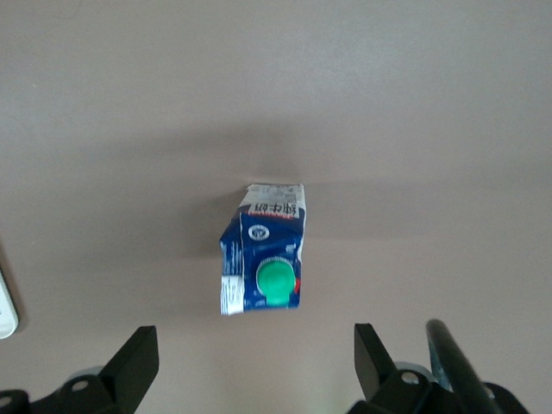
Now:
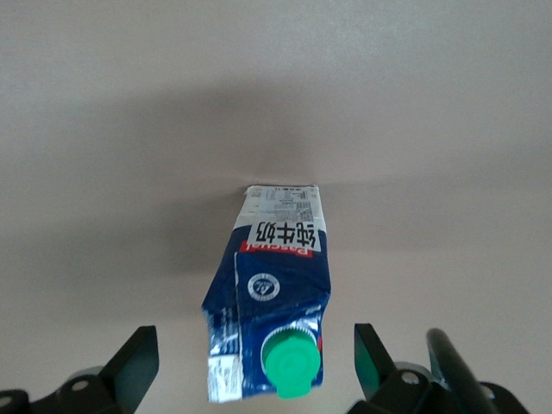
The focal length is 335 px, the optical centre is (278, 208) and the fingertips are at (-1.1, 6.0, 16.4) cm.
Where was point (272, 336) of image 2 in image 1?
[264, 263]
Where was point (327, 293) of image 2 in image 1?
[299, 236]
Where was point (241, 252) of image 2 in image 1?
[244, 213]
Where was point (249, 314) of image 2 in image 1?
[249, 247]
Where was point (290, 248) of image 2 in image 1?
[277, 214]
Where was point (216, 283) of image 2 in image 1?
[228, 230]
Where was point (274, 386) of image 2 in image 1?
[264, 296]
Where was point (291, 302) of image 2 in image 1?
[277, 240]
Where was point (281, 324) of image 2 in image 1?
[270, 255]
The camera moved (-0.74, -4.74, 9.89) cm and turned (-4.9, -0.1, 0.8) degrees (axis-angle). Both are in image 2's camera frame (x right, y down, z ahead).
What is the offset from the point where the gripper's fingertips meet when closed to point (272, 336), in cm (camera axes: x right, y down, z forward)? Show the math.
In image 1: (264, 263)
Lens distortion: small
Without the rotation = (264, 263) rotated by (4.9, 0.1, -0.8) degrees = (265, 234)
Shift in y = 234 - 336 = -102 px
Pixels from centre = 234 - 208 = 26 px
Depth = (focal length × move down - pixels from centre × move ahead) / shift = (335 × (-4.74) - 26 × 9.89) / (-102) = (-1587.9 - 257.14) / (-102) = -1845.04 / (-102) = 18.1 cm
Right of the camera = (x - centre x) × depth / focal length = (272 - 278) × 18.1 / 335 = -0.3 cm
Down from the camera = (y - centre y) × depth / focal length = (336 - 208) × 18.1 / 335 = 6.9 cm
From the fingertips = (right, down, depth) - fingertips = (-0.3, 6.9, 18.1) - (-1.1, 6.0, 16.4) = (0.8, 0.9, 1.7) cm
Would the fingertips close on that exact spot? no
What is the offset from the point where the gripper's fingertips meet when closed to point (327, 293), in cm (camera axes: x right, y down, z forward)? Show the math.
In image 1: (299, 236)
Lens distortion: small
Without the rotation = (299, 236) rotated by (4.9, 0.1, -0.8) degrees = (300, 207)
Shift in y = 207 - 293 = -86 px
Pixels from centre = 207 - 208 = -1 px
Depth = (focal length × move down - pixels from centre × move ahead) / shift = (335 × (-4.74) - (-1) × 9.89) / (-86) = (-1587.9 - (-9.89)) / (-86) = -1578.01 / (-86) = 18.3 cm
Right of the camera = (x - centre x) × depth / focal length = (327 - 278) × 18.3 / 335 = 2.7 cm
Down from the camera = (y - centre y) × depth / focal length = (293 - 208) × 18.3 / 335 = 4.6 cm
From the fingertips = (right, down, depth) - fingertips = (2.7, 4.6, 18.3) - (-1.1, 6.0, 16.4) = (3.8, -1.4, 1.9) cm
Would the fingertips close on that exact spot? no
